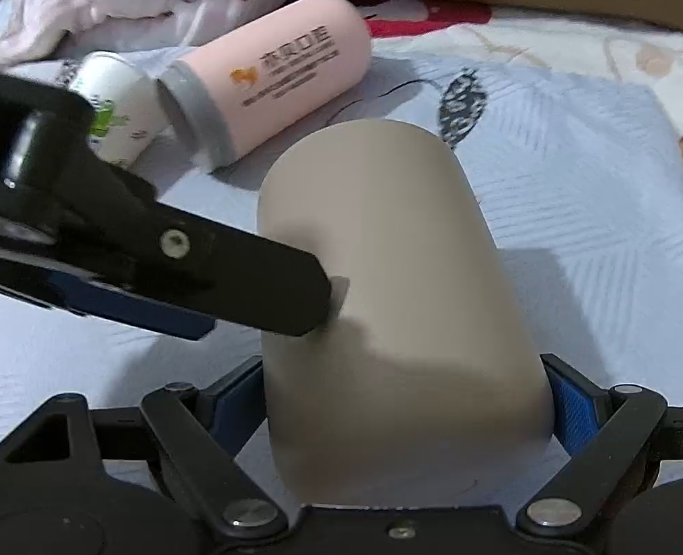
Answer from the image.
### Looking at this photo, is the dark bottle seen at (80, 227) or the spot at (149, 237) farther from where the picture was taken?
No dark bottle in view, so I can't say.

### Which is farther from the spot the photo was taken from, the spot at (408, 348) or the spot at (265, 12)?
The more distant is the spot at (265, 12).

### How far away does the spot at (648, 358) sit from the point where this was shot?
The camera is 166 millimetres from the spot at (648, 358).

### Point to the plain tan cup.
(399, 294)

